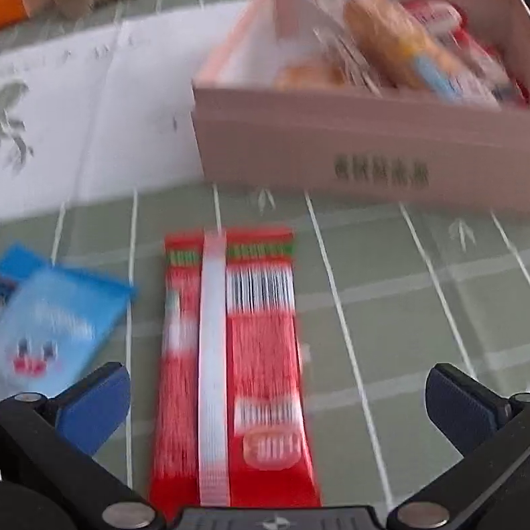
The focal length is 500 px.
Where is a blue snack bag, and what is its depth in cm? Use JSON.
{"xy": [43, 317], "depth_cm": 21.6}
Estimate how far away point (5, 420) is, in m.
0.075
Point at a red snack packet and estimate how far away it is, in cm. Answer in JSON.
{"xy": [230, 441], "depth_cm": 17.6}
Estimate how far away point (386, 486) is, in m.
0.169
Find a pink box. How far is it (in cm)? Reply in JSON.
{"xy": [349, 142], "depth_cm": 24.0}
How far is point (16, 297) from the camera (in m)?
0.226
